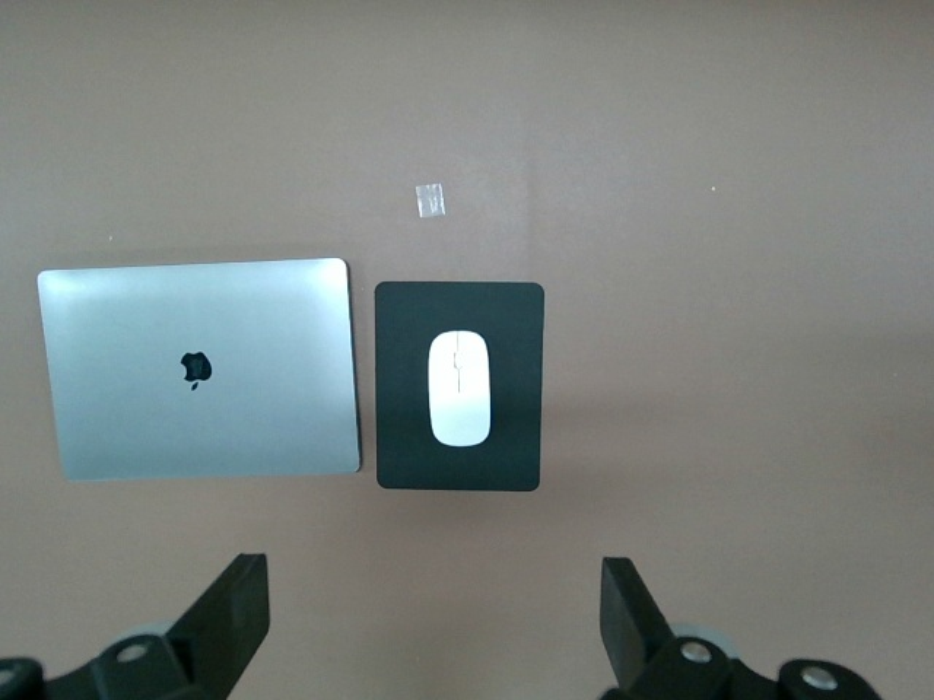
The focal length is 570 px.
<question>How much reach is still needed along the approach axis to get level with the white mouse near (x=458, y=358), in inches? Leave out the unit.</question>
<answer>14.6</answer>
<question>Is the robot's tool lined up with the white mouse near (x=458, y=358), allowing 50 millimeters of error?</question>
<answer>Yep.</answer>
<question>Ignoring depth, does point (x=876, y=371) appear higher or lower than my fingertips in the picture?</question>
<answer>Higher.</answer>
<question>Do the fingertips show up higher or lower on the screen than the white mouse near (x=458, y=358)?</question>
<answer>Lower.</answer>
